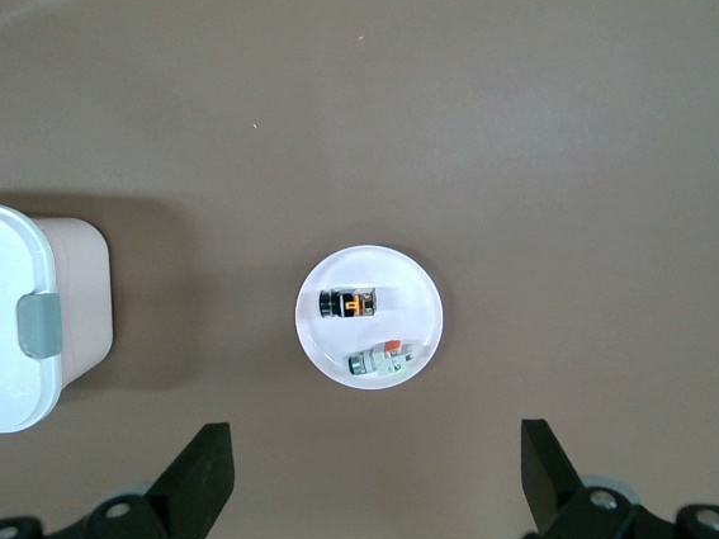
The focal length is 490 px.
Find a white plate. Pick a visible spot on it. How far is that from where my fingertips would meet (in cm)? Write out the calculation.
Where the fingertips would meet: pixel (376, 430), depth ≈ 16.4 cm
White plate: pixel (419, 287), depth ≈ 61.3 cm
Ahead = object depth - fingertip depth = 61.3 - 16.4 = 44.9 cm
Right of the fingertips ≈ 2.4 cm
Down from the fingertips ≈ -1.6 cm
Total distance = √(ahead² + right² + down²) = √(44.9² + 2.4² + (-1.6)²) = 45.0 cm
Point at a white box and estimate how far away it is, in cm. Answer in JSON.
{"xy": [29, 383], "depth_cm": 49.2}
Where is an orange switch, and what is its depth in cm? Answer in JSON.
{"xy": [349, 303], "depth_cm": 58.3}
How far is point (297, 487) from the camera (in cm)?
66.2
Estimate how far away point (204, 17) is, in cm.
58.6
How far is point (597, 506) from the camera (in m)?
0.102
